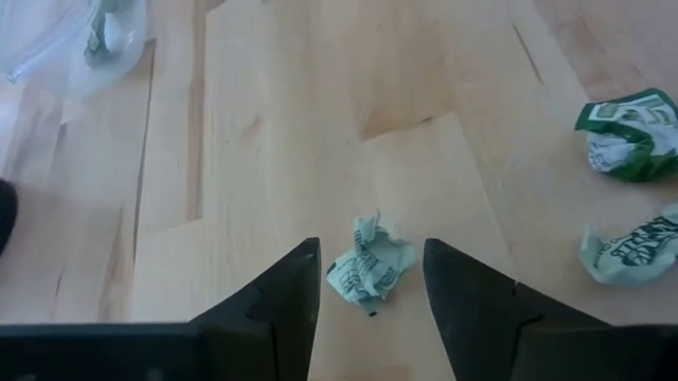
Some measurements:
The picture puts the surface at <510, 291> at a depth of 3 inches.
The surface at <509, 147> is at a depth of 5 inches.
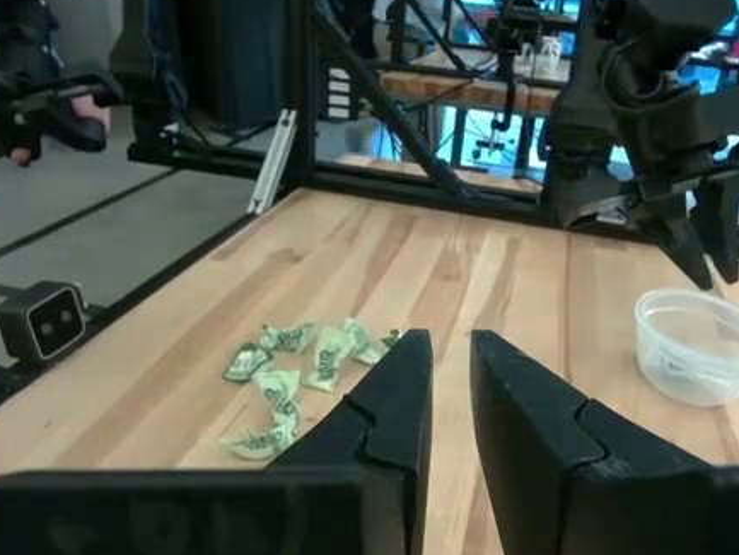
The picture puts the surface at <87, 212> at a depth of 109 inches.
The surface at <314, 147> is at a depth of 30 inches.
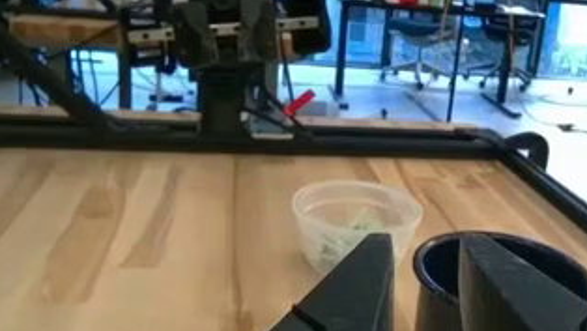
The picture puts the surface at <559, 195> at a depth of 25 inches.
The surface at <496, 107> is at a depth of 167 inches.
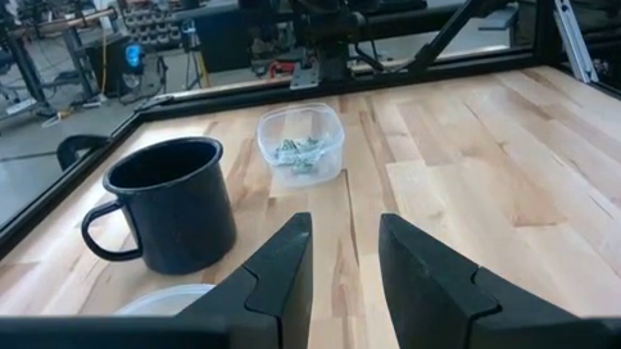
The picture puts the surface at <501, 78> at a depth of 19 inches.
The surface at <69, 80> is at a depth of 127 inches.
